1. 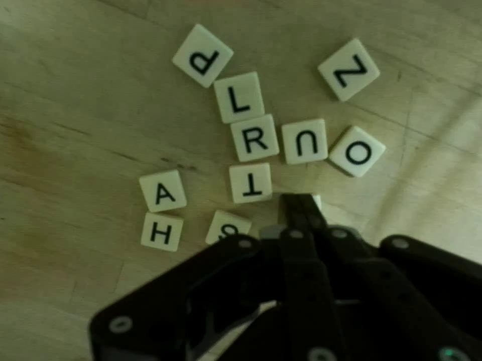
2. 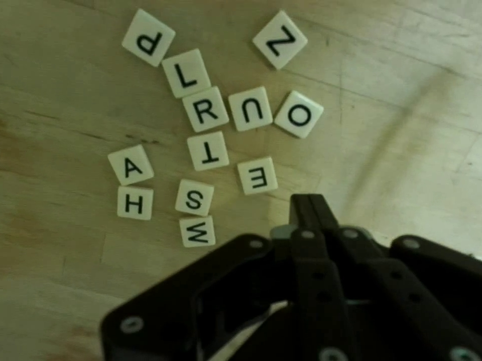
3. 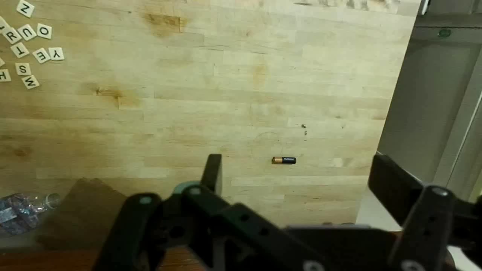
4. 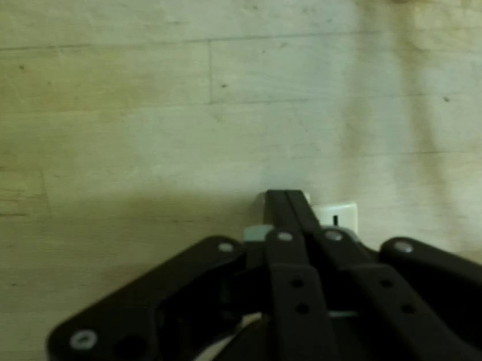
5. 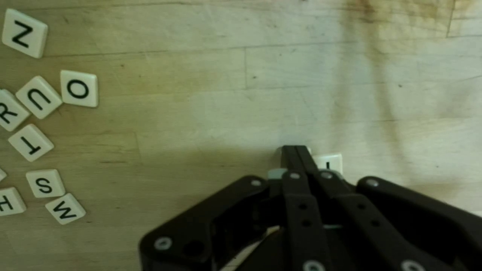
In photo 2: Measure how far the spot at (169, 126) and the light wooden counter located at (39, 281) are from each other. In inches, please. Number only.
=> 5.3
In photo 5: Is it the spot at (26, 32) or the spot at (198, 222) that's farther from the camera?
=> spot at (26, 32)
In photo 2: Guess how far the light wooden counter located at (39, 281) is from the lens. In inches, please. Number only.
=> 9.0
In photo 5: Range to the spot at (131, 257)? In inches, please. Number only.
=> 3.1
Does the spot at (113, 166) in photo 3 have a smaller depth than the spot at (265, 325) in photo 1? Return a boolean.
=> False
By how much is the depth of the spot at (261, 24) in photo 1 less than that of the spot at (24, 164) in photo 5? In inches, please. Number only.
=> 1.1
